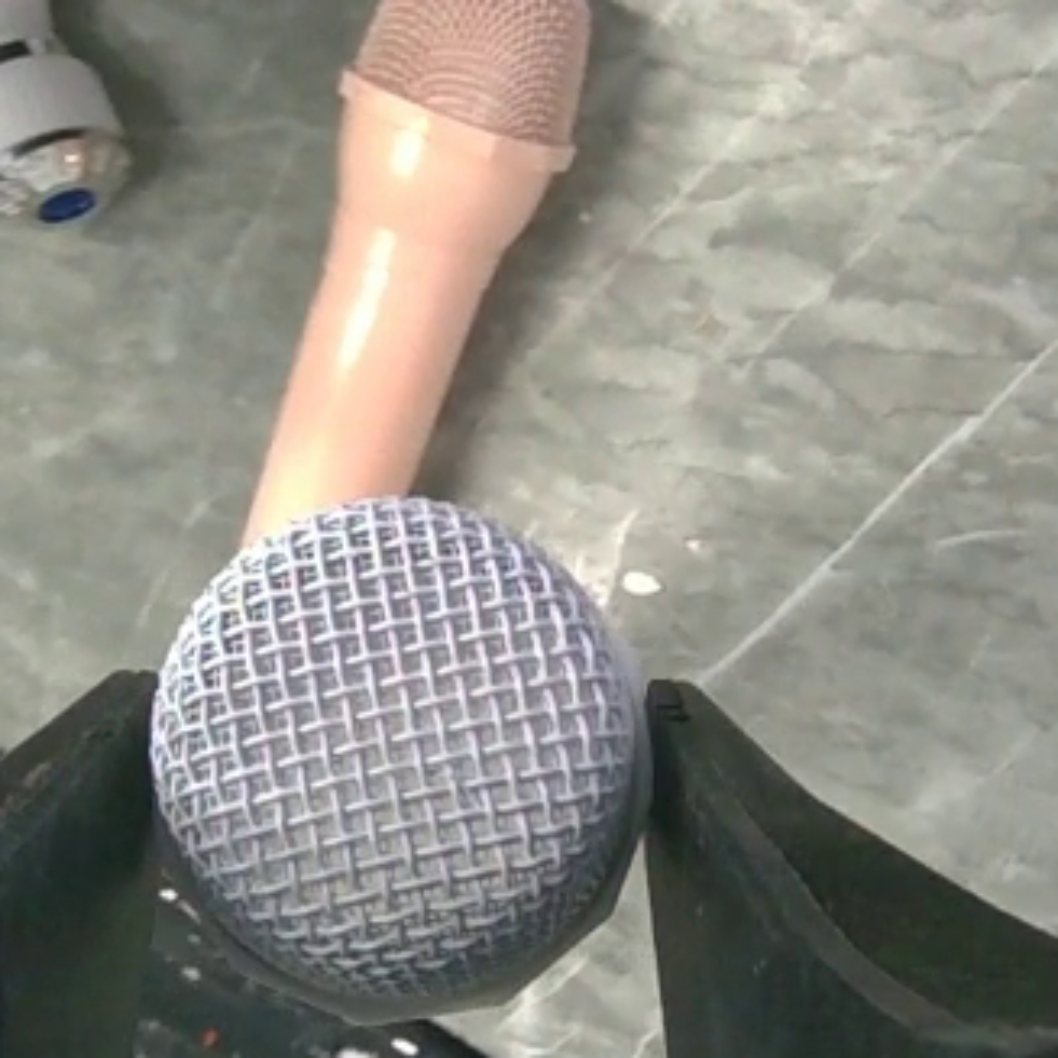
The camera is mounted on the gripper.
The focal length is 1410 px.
Jaw opening for the microphone at [399, 771]? (Unit: inches)
roughly 1.8 in

From the camera, how far is the microphone at [399, 771]? (Unit: inches)
roughly 5.0 in

